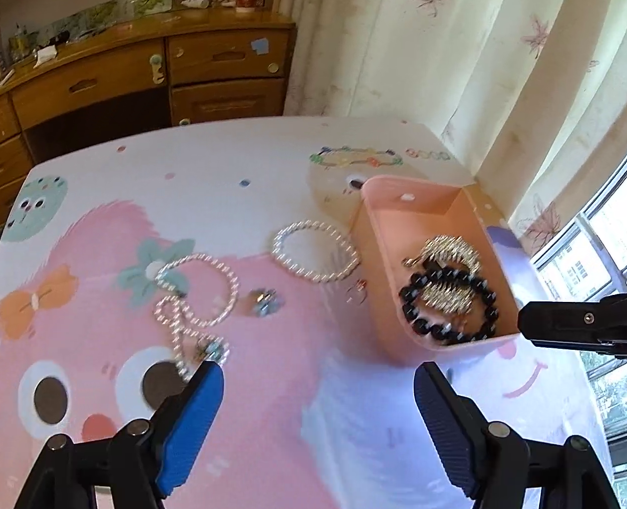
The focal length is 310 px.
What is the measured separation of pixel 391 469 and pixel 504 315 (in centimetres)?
16.9

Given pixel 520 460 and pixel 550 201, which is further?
pixel 550 201

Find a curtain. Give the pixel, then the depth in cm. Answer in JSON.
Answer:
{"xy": [442, 49], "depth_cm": 38.2}

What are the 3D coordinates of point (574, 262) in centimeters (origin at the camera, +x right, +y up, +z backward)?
(45.0, 0.1, -38.9)

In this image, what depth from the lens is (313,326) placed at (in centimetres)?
23.9

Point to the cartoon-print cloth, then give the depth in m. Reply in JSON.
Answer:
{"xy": [266, 447], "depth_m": 0.177}

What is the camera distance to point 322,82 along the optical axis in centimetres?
63.3

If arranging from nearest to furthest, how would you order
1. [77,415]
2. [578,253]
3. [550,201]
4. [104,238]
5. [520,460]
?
[520,460]
[77,415]
[104,238]
[550,201]
[578,253]

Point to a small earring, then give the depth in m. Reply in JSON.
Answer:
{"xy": [262, 300], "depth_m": 0.236}

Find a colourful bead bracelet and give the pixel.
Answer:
[357,157]

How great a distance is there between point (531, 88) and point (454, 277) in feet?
0.874

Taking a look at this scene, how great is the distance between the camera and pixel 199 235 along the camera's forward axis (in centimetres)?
27.5

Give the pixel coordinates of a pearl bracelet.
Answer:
[313, 250]

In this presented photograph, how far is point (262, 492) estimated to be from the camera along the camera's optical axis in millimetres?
157

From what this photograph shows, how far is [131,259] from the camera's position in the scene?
0.248 m

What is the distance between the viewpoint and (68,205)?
274mm

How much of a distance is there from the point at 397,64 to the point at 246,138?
273mm

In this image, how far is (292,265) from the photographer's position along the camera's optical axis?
26.5 cm

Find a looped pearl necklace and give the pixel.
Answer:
(197,292)

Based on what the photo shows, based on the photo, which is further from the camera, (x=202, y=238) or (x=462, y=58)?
(x=462, y=58)

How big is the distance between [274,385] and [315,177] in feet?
0.770

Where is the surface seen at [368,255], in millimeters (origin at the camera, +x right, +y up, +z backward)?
(47, -1, -260)

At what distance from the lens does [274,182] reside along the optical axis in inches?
13.13
